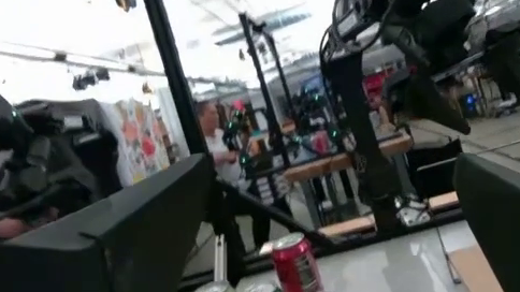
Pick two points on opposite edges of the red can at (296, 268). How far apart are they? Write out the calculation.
Physical size ≈ 6.5 cm
Opposite edges: (277, 275), (315, 262)
Apparent size = √((315 − 277)² + (275 − 262)²) = 40 px
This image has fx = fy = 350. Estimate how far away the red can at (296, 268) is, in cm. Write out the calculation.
Distance = focal length × physical size ÷ apparent size = 350 × 6.5 ÷ 40 = 56.9 cm
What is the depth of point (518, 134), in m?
3.638
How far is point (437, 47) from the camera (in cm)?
40.5
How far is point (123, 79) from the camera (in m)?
4.616
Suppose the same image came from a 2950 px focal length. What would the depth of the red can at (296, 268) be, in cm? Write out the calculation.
Distance = focal length × physical size ÷ apparent size = 2950 × 6.5 ÷ 40 = 479.4 cm
